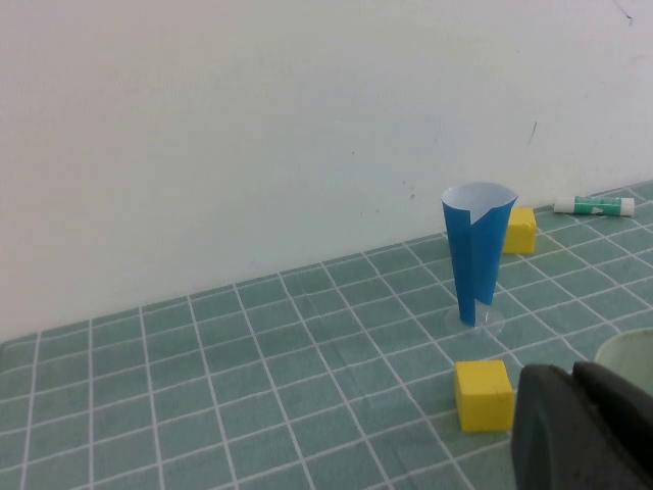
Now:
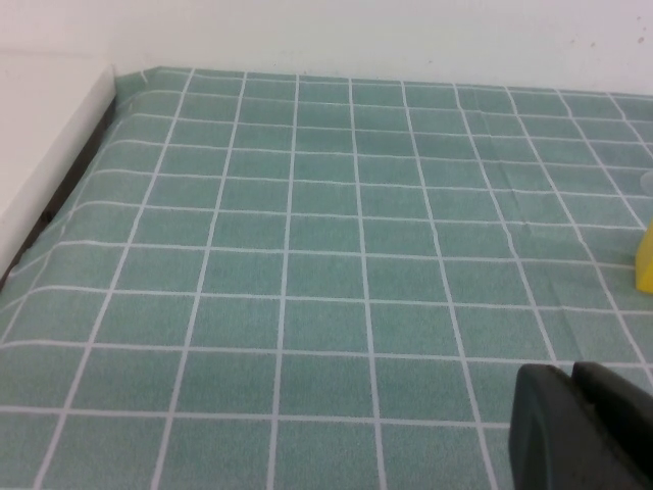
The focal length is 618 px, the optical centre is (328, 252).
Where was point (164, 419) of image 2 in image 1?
out of view
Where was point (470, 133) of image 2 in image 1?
[302, 318]
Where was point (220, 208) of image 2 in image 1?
[95, 480]
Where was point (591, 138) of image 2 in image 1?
[399, 291]
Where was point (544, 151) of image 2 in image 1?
[365, 317]
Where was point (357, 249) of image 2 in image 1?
[229, 478]
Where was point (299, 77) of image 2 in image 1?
[142, 308]
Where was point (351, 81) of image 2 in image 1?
[189, 298]
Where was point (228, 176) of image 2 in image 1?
[94, 441]
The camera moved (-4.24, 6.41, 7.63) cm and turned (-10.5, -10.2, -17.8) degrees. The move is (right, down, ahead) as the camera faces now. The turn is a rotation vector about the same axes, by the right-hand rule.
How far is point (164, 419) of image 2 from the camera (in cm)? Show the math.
Match in image 1: out of view, so can't triangulate
Depth by eye ≈ 29.7 cm
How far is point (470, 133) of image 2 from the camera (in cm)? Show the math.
Match in image 1: (302, 318)
Lens distortion: small
With the camera's turn undone = (302, 318) rotated by (10.5, 10.2, 17.8) degrees = (410, 212)
Parallax in y = 212 − 133 = 79 px
Pixels from centre = 212 − 252 = -40 px
Depth = (focal length × move down − pixels from centre × move ahead) / parallax = (618 × 6.41 − (-40) × 7.63) / 79 = (3961.38 − (-305.2)) / 79 = 4266.58 / 79 = 54.0 cm
